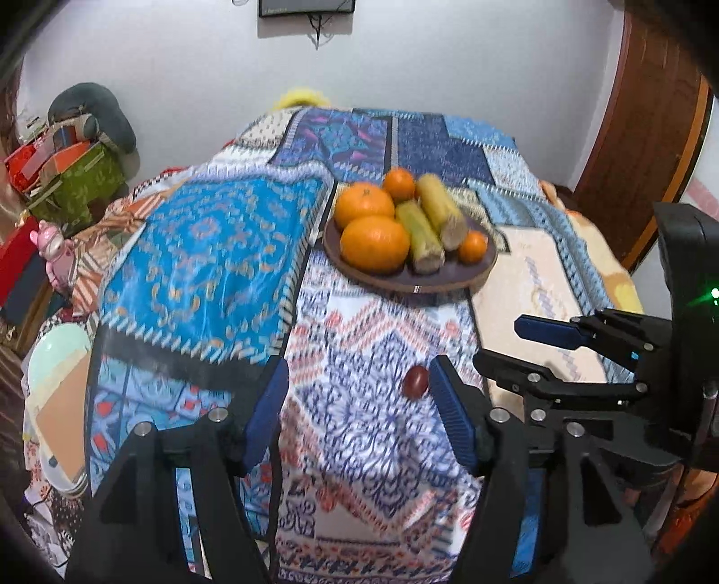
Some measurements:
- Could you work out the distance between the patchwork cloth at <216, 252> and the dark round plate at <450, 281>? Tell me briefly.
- roughly 229mm
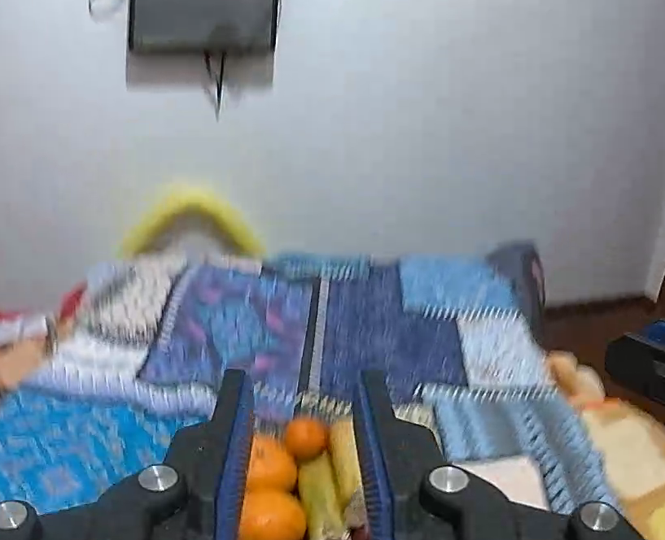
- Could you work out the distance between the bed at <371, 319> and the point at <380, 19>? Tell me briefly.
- roughly 1031mm
